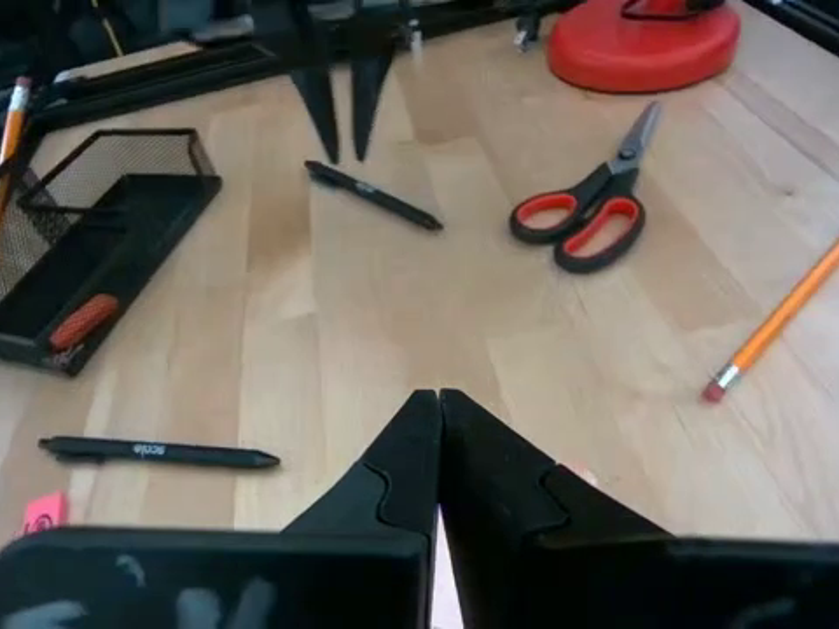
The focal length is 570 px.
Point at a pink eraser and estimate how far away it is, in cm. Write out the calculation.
Location: (46, 509)
Endpoints: (24, 518), (66, 506)
Span in the image = √((66 − 24)² + (518 − 506)²) = 44 px
Actual span ≈ 2.2 cm
Depth = focal length × actual span / span in the image = 570 × 2.2 / 44 = 28.5 cm
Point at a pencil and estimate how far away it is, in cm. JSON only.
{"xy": [745, 357], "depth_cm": 26.9}
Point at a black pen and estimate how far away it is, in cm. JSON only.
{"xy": [74, 448], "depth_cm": 30.9}
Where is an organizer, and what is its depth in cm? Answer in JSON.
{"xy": [102, 217], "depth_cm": 39.7}
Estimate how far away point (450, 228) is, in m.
0.383
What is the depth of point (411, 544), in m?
0.035
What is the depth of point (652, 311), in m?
0.305
